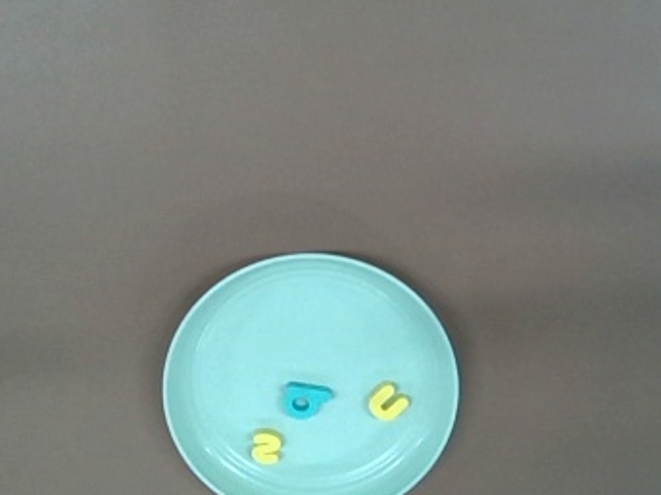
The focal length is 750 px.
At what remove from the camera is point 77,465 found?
534mm

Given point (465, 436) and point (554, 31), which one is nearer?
point (554, 31)

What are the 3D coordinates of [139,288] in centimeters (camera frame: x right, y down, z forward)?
(-12.9, 2.8, 50.1)

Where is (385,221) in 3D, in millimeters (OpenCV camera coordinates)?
(36, -17, 491)

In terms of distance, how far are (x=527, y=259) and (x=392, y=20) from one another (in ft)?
0.589

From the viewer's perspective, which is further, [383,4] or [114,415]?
[114,415]

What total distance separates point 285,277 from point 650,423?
28.4 centimetres

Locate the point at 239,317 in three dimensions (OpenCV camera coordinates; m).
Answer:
(-0.061, 0.047, 0.500)

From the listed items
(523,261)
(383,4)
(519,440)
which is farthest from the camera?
(519,440)

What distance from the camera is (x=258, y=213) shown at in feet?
1.602

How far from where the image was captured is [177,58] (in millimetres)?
464

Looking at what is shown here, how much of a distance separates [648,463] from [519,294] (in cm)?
16.8

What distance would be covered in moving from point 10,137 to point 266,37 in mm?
175

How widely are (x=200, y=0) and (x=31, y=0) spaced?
10.3 centimetres

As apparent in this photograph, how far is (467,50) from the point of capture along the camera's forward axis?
46.5cm

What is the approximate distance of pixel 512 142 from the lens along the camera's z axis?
48.0cm

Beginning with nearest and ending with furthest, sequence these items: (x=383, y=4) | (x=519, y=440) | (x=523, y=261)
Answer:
(x=383, y=4), (x=523, y=261), (x=519, y=440)

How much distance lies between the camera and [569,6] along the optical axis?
46.0cm

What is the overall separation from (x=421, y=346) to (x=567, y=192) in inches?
5.51

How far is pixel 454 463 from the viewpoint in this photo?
53.6 centimetres

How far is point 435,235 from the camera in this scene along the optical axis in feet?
1.621

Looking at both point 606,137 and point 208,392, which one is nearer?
point 606,137

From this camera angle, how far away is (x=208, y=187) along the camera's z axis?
0.484 meters
